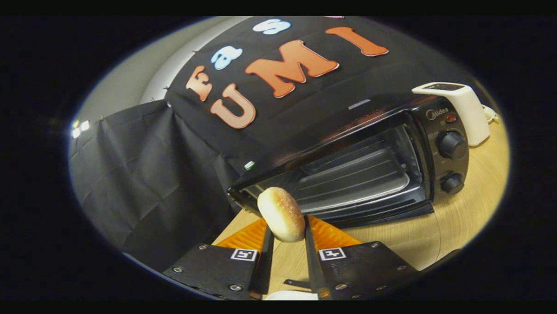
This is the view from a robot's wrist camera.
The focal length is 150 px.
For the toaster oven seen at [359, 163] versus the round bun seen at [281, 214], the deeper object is the toaster oven.
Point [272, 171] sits 8 inches from the camera.
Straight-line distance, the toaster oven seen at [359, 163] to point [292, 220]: 9 inches.
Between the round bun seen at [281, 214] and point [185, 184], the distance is 42 inches.
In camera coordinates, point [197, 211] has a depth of 36 inches.
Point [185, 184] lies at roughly 36 inches from the camera.
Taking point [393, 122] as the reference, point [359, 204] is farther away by 3 inches.
